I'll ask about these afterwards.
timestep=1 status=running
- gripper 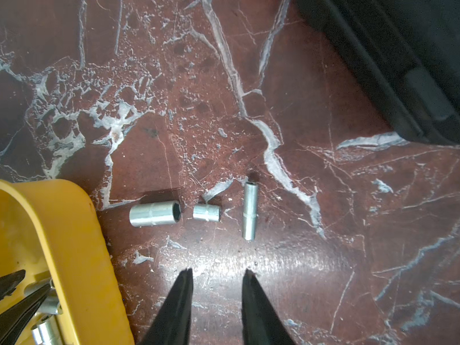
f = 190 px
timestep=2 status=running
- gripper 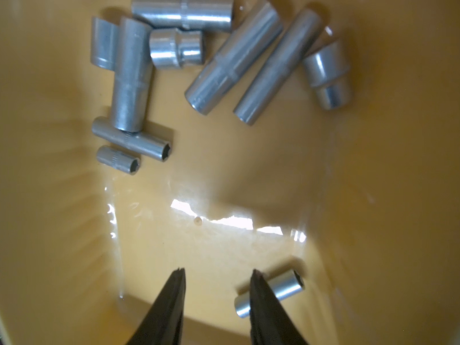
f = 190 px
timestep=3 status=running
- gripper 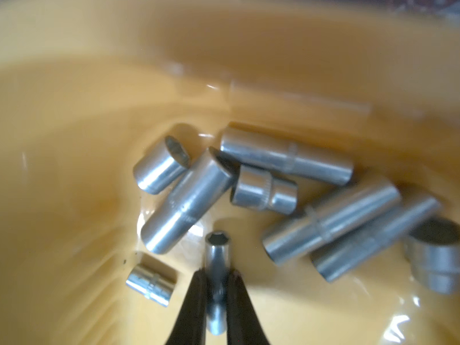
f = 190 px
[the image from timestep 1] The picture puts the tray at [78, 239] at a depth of 168 mm.
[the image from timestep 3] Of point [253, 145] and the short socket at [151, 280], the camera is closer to point [253, 145].
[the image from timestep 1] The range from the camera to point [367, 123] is 159 mm.
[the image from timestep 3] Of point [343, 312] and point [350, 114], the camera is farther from point [343, 312].
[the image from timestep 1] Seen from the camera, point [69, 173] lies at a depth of 205 mm.
